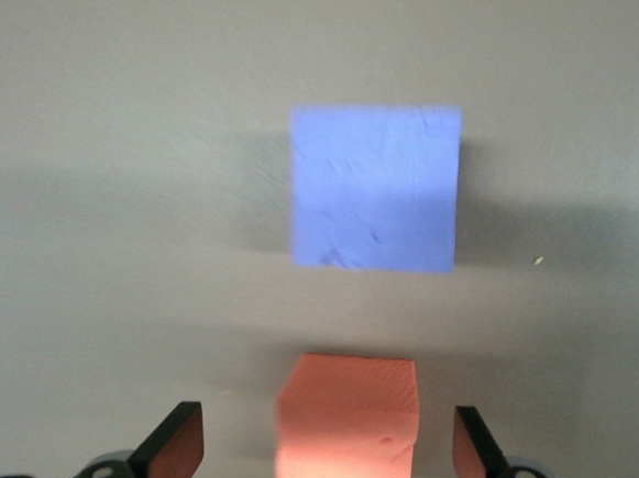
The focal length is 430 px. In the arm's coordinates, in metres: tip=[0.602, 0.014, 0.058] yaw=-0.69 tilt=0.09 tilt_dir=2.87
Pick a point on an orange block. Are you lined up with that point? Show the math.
Orange block: at (346, 441)
Going straight down, the gripper lands at: (336, 403)
Gap right in the picture ≈ 0.005 m
Gap up in the picture ≈ -0.014 m
Picture right, in the arm's axes = (cos(yaw), sin(yaw)) = (cos(-0.69), sin(-0.69)) = (0.771, -0.637)
Picture up, in the arm's axes = (-sin(yaw), cos(yaw)) = (0.637, 0.771)
Move = gap right × picture right + gap up × picture up = 0.005 × (0.771, -0.637) + (-0.014) × (0.637, 0.771) = (-0.005, -0.014) m
New position = tip + move = (0.602, 0.014) + (-0.005, -0.014) = (0.597, 0.000) m
Length of the move = √((-0.005)² + (-0.014)²) = 0.015 m
Lined up (within 0.02 m)? 0.015 < 0.02, so yes
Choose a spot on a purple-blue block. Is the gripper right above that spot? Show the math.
Purple-blue block: at (374, 187)
Going straight down, the gripper lands at: (336, 403)
Gap right in the picture ≈ 0.017 m
Gap up in the picture ≈ 0.092 m
Picture right, in the arm's axes = (cos(yaw), sin(yaw)) = (cos(-0.69), sin(-0.69)) = (0.771, -0.637)
Picture up, in the arm's axes = (-sin(yaw), cos(yaw)) = (0.637, 0.771)
Move = gap right × picture right + gap up × picture up = 0.017 × (0.771, -0.637) + 0.092 × (0.637, 0.771) = (0.072, 0.060) m
New position = tip + move = (0.602, 0.014) + (0.072, 0.060) = (0.674, 0.074) m
Length of the move = √(0.072² + 0.060²) = 0.094 m
Lined up (within 0.02 m)? 0.094 ≥ 0.02, so no
